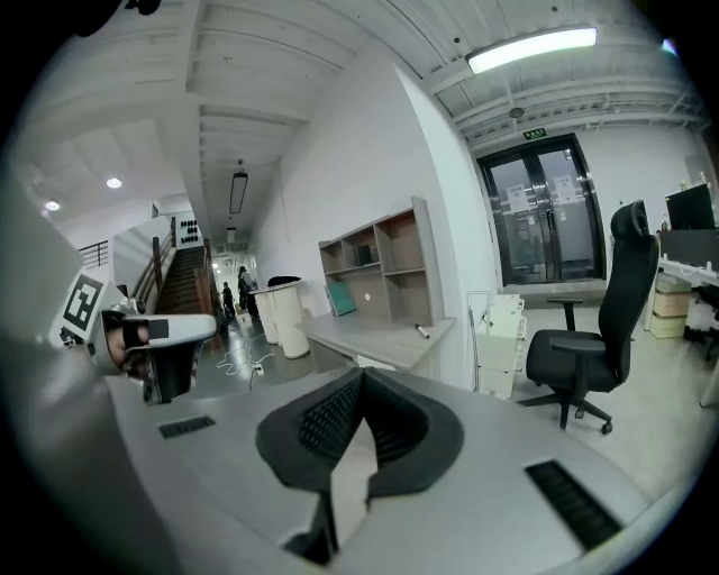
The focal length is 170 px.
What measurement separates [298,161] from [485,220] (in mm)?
2186

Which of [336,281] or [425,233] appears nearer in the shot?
[425,233]

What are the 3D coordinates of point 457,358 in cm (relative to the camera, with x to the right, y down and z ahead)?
(49.5, 38.2, 78.4)

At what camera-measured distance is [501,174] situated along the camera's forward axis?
81.04 inches

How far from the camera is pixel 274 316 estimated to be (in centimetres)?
154.3

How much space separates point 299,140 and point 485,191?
2.915 meters

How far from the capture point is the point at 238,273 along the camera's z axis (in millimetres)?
3781

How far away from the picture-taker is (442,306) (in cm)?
78.9

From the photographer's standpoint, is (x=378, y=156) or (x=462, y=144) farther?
(x=462, y=144)

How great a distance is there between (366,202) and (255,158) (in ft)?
6.890

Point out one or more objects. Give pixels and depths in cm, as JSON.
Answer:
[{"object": "desk", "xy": [371, 337], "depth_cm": 77.3}]

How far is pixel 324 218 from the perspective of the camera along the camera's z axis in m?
1.418

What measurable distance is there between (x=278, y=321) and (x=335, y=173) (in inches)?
56.56

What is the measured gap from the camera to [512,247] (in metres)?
2.244

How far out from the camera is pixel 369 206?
102.8 cm

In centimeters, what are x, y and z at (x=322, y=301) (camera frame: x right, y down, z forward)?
(-41.8, 15.9, 171.9)

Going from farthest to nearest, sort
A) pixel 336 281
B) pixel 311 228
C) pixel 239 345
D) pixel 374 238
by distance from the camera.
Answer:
pixel 239 345, pixel 311 228, pixel 336 281, pixel 374 238

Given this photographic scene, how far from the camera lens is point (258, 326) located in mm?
3028
